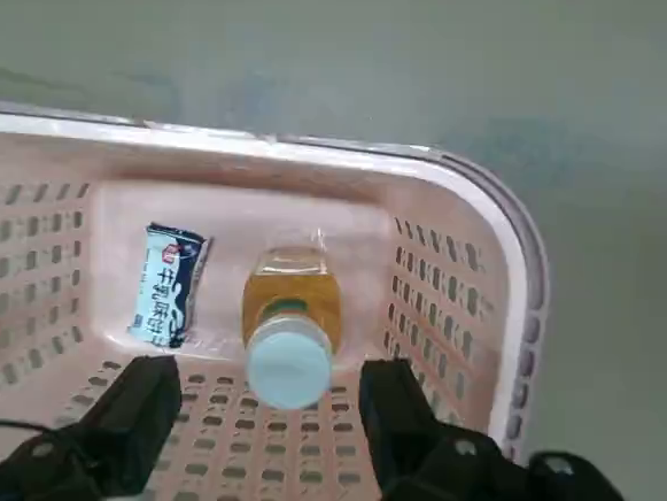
The way the pink basket @ (498, 215) must go, vertically in the frame, to land at the packet is down.
Which way the pink basket @ (498, 215) moves to reach the packet, left or right in the image: left.
Pushing the packet to the bottle moves it, in depth from the camera, closer
Compared with the bottle, the packet sits to the left in the photo.
